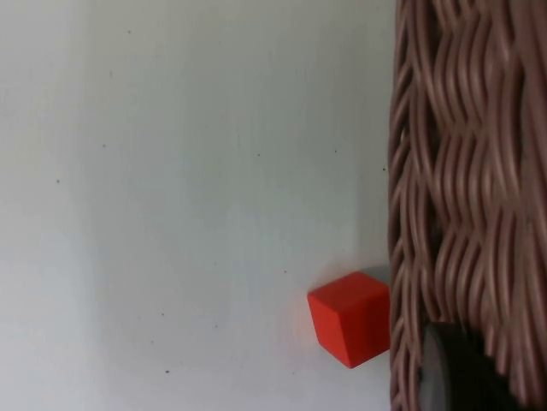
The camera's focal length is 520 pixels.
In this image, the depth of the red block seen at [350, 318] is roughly 22.8 cm.
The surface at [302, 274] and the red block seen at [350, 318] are 3.2 cm apart.
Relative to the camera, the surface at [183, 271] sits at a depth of 22.4 cm.
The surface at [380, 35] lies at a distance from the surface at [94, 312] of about 17.5 cm.
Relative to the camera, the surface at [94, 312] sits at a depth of 21.2 cm.
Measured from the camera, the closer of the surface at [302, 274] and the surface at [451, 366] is the surface at [451, 366].
